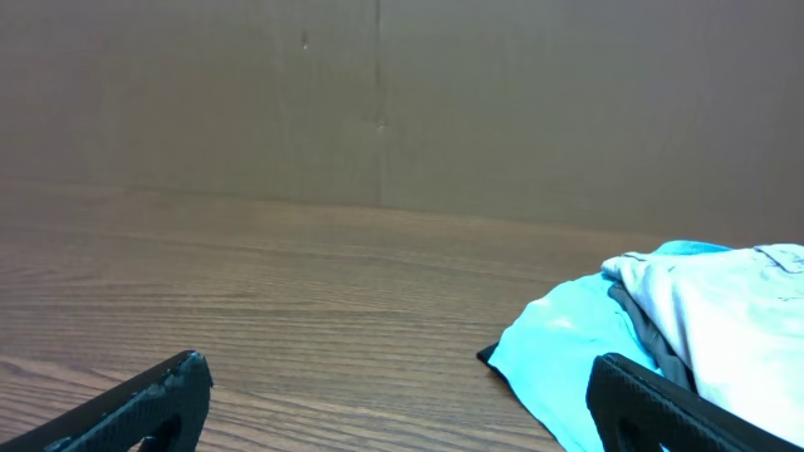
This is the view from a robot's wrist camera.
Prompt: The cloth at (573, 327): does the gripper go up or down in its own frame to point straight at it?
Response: The gripper should go down.

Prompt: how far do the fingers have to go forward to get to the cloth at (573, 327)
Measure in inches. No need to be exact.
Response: Looks like 9 inches.

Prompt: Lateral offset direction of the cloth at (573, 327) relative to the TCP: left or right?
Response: Right, that's it.

